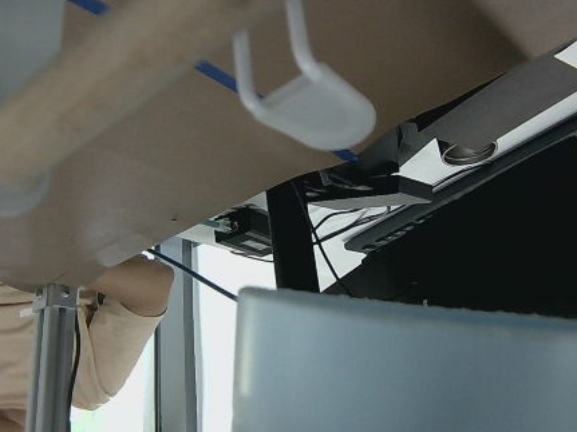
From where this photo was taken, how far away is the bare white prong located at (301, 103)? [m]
0.127 metres
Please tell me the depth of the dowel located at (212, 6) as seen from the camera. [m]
0.077 metres
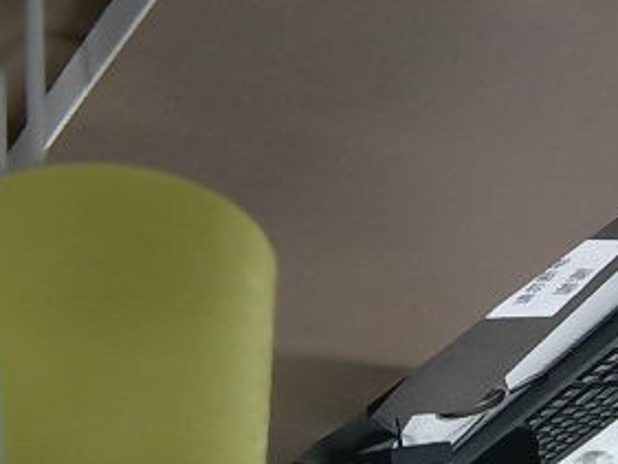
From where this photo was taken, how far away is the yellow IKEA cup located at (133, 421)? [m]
0.172 metres
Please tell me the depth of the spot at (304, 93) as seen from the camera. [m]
0.317 metres
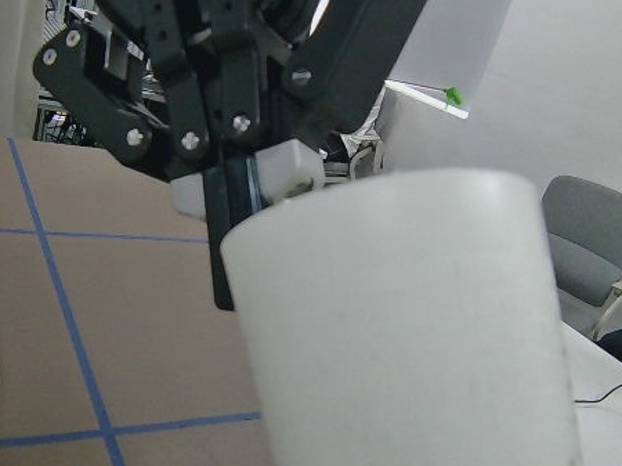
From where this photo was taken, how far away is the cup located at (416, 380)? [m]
0.127 metres
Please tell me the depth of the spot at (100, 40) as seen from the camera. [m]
0.209 metres
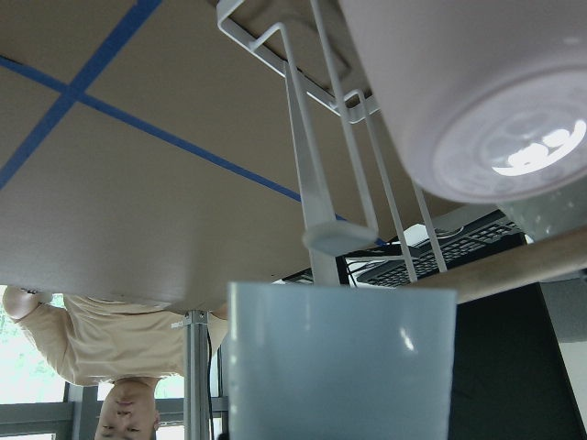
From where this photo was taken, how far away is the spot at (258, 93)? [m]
0.297 metres
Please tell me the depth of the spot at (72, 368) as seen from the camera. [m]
1.321 metres
